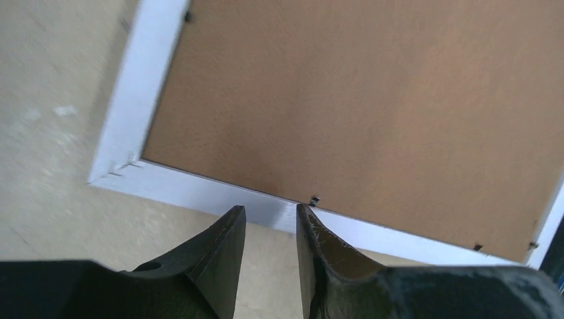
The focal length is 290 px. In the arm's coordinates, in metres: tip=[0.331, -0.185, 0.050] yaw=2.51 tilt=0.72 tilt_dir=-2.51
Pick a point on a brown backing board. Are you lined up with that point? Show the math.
Brown backing board: at (378, 104)
Where the gripper would land if lowered vertically: (263, 199)
Offset right in the image: about 0.077 m
Offset up in the image: about 0.057 m
Image right, in the arm's axes = (cos(yaw), sin(yaw)) = (cos(2.51), sin(2.51)) = (-0.807, 0.590)
Image up, in the arm's axes = (-sin(yaw), cos(yaw)) = (-0.590, -0.807)
Move = offset right * image right + offset up * image up = 0.077 * (-0.807, 0.590) + 0.057 * (-0.590, -0.807) = (-0.096, -0.001) m
Goal = tip + move = (0.331, -0.185) + (-0.096, -0.001) = (0.235, -0.186) m
Distance to move = sqrt((-0.096)^2 + (-0.001)^2) = 0.096 m
Lined up (within 0.02 m)? 0.096 >= 0.02, so no
